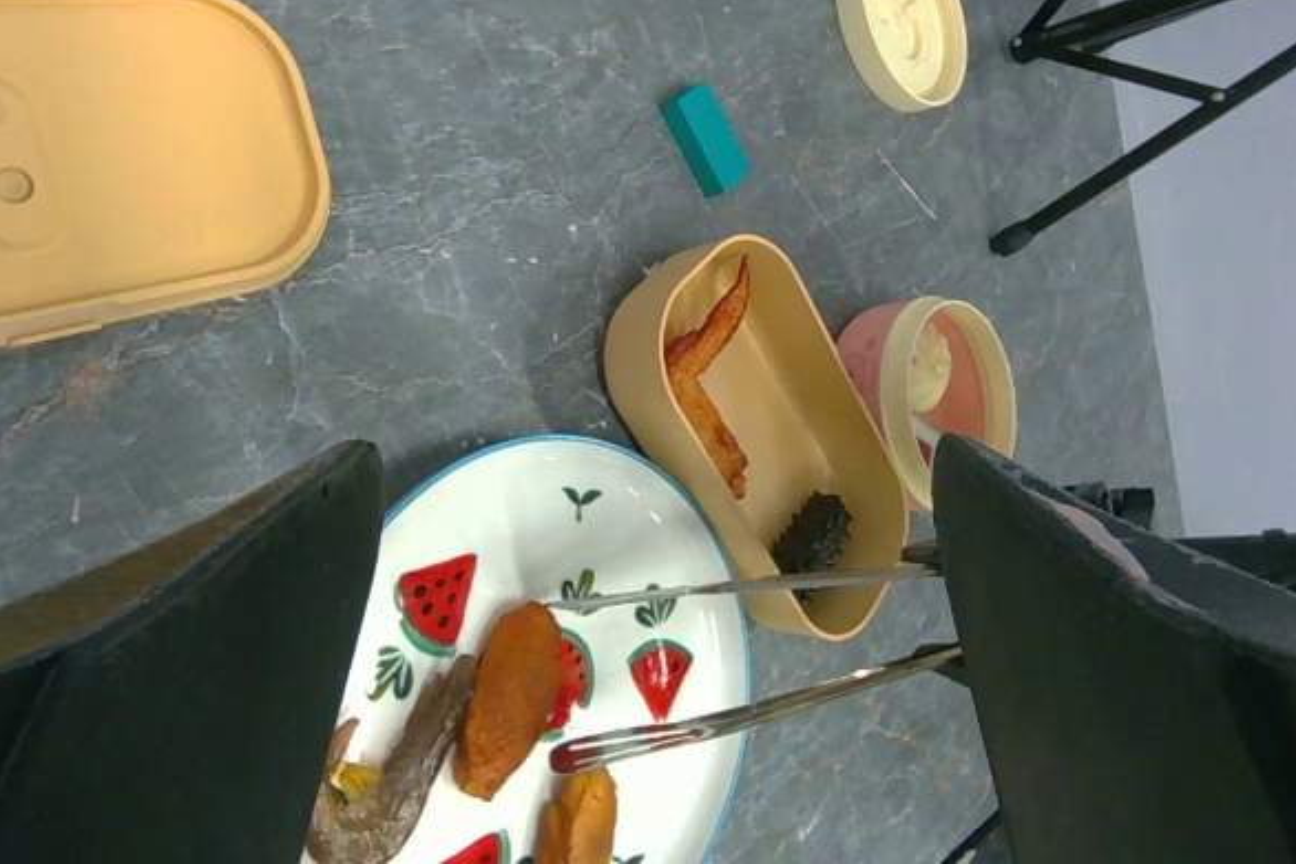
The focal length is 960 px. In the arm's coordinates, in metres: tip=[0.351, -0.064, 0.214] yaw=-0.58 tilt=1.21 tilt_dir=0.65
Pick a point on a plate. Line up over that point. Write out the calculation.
Plate: at (569, 515)
Where the gripper would land: (232, 496)
Error right in the image: about 0.127 m
Error up in the image: about -0.005 m
Image right, in the arm's axes = (cos(yaw), sin(yaw)) = (cos(-0.58), sin(-0.58)) = (0.836, -0.548)
Image up, in the arm's axes = (-sin(yaw), cos(yaw)) = (0.548, 0.836)
Move = error right * image right + error up * image up = 0.127 * (0.836, -0.548) + (-0.005) * (0.548, 0.836) = (0.103, -0.074) m
New position = tip + move = (0.351, -0.064) + (0.103, -0.074) = (0.454, -0.138) m
Length of the move = sqrt(0.103^2 + (-0.074)^2) = 0.127 m
Already lined up (within 0.02 m)? 0.127 >= 0.02, so no
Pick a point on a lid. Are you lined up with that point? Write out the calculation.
Lid: at (21, 155)
Where the gripper would land: (232, 496)
Error right in the image: about -0.069 m
Error up in the image: about 0.092 m
Image right, in the arm's axes = (cos(yaw), sin(yaw)) = (cos(-0.58), sin(-0.58)) = (0.836, -0.548)
Image up, in the arm's axes = (-sin(yaw), cos(yaw)) = (0.548, 0.836)
Move = error right * image right + error up * image up = -0.069 * (0.836, -0.548) + 0.092 * (0.548, 0.836) = (-0.007, 0.115) m
New position = tip + move = (0.351, -0.064) + (-0.007, 0.115) = (0.344, 0.051) m
Length of the move = sqrt((-0.007)^2 + 0.115^2) = 0.115 m
Lined up (within 0.02 m)? 0.115 >= 0.02, so no
